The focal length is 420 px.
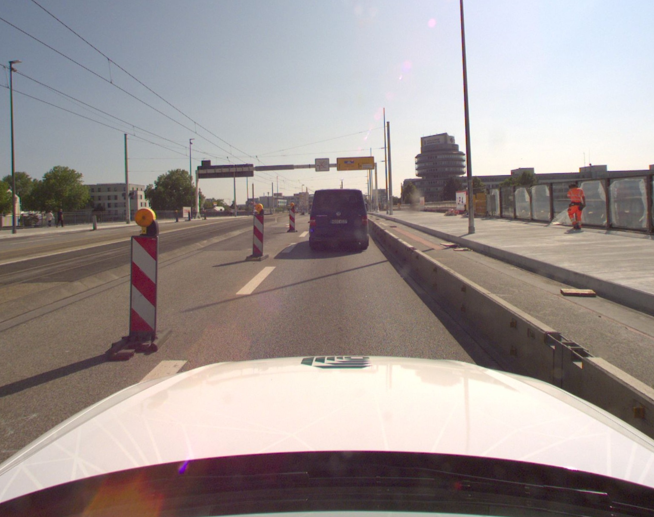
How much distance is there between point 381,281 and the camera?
25.9ft

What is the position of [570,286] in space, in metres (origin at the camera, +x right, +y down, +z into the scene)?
(4.42, 0.48, 7.69)

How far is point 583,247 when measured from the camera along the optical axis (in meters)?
10.5

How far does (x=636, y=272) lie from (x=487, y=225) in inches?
479

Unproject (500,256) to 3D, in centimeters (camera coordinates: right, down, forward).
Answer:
(470, -8, 1139)

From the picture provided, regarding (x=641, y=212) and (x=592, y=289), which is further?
(x=641, y=212)

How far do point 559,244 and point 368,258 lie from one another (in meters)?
5.26

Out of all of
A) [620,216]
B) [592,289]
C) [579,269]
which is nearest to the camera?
[592,289]

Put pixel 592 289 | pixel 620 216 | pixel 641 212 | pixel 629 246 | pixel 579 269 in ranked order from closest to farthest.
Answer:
pixel 592 289 < pixel 579 269 < pixel 629 246 < pixel 641 212 < pixel 620 216

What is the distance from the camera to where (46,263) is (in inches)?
401

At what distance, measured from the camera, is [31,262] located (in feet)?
33.7

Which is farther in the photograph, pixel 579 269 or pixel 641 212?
pixel 641 212

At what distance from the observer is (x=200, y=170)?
65.2 metres

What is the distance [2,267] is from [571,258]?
1262cm

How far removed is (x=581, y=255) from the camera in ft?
30.7

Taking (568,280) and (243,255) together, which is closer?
(568,280)

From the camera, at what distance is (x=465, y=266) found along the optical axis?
965cm

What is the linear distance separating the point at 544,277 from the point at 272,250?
7775mm

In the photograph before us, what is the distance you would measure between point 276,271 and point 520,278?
16.8 ft

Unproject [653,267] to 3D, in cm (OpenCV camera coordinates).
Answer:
(588, 15, 757)

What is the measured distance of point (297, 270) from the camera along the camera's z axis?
30.9ft

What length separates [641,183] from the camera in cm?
1286

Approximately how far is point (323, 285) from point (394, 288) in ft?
4.33
